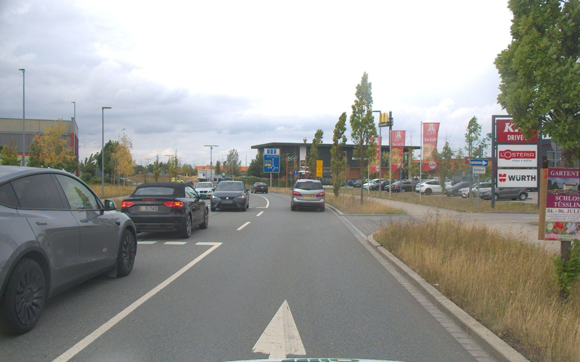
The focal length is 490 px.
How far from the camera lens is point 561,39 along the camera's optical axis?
223 inches

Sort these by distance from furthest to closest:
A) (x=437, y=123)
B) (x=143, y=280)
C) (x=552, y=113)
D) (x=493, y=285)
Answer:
(x=437, y=123) > (x=143, y=280) > (x=493, y=285) > (x=552, y=113)

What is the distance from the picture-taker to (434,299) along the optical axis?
640cm

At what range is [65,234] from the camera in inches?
220

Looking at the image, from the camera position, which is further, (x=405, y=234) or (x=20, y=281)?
(x=405, y=234)

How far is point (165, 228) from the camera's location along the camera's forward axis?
12125 mm

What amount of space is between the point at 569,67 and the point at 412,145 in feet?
136

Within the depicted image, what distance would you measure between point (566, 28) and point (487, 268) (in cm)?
325

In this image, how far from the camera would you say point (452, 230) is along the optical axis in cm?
1188

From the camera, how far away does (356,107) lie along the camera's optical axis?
2693 centimetres

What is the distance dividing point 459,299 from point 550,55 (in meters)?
2.95

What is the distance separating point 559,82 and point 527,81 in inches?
16.8

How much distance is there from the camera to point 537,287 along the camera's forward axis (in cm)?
646

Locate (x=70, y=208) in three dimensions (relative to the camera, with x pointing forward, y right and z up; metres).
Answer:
(5.93, -2.72, -0.36)

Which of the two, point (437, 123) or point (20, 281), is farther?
point (437, 123)

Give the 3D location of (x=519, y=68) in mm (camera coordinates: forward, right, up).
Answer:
(6016, 2768, 1295)

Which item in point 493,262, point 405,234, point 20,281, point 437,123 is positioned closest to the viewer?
point 20,281

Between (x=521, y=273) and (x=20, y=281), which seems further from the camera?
(x=521, y=273)

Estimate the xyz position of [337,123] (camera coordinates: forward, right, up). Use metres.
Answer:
(37.42, 3.30, 3.97)

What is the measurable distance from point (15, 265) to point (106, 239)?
219 centimetres

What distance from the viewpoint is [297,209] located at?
26.4 metres

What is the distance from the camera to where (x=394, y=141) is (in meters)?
49.3

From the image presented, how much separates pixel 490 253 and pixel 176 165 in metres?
59.6
